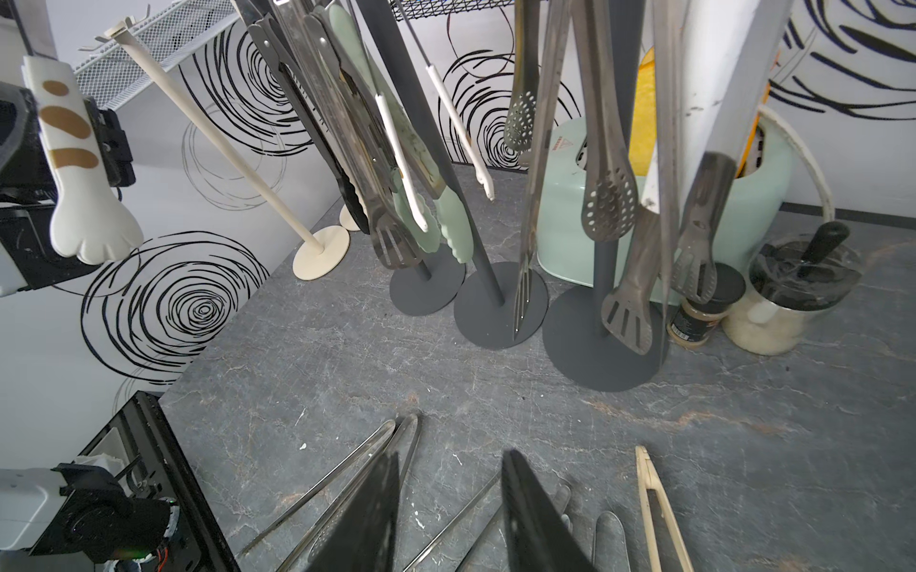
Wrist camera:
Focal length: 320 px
The gripper's remaining advance to be level with the pale green round container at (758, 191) is twenty centimetres.
Aligning the claw with the pale green round container in the gripper's frame takes twenty-five centimetres to the right and three centimetres up.
